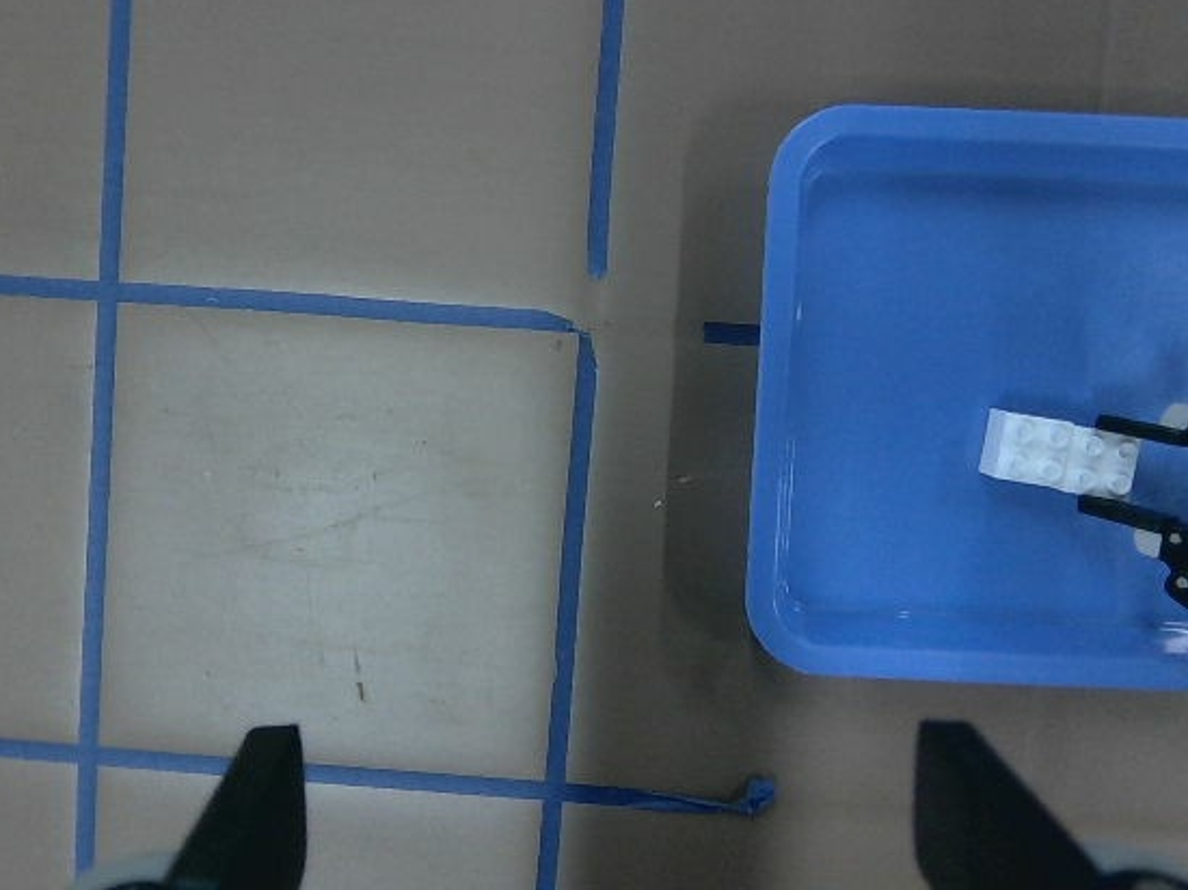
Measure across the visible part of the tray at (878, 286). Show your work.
Real span ≈ 26.4 cm
Edge pixels: (981, 681), (1003, 112)
Span in the image = sqrt((1003 - 981)^2 + (681 - 112)^2) = 569 px
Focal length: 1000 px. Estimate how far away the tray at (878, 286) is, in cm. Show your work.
Depth = focal length * real span / span in the image = 1000 * 26.4 / 569 = 46.4 cm
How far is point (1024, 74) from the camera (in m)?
0.482
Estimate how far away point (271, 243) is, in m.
0.497
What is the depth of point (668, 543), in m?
0.502
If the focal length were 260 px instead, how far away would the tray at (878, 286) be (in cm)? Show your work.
Depth = focal length * real span / span in the image = 260 * 26.4 / 569 = 12.1 cm
